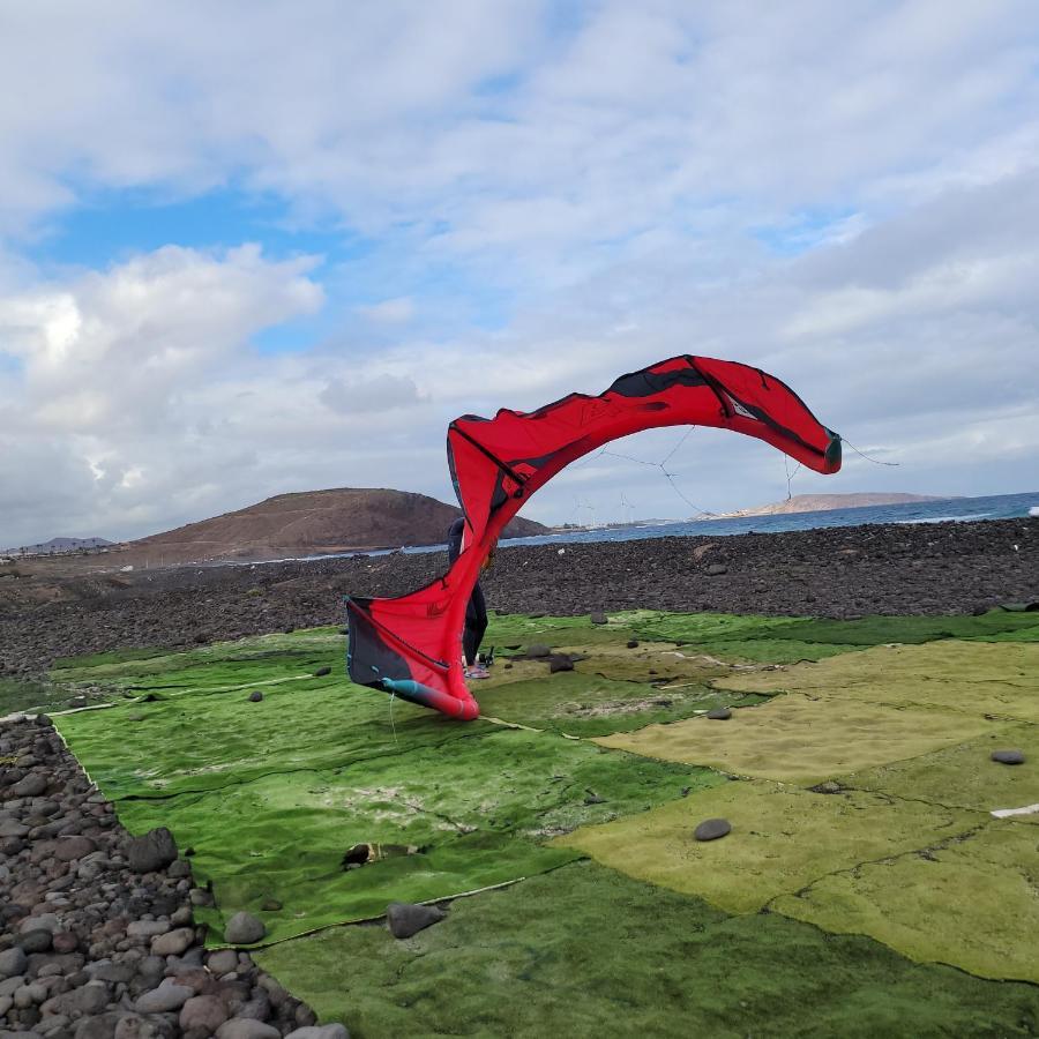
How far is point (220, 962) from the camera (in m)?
3.791
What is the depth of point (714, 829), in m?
4.691
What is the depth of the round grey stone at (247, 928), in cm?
398.2
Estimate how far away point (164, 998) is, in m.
3.486
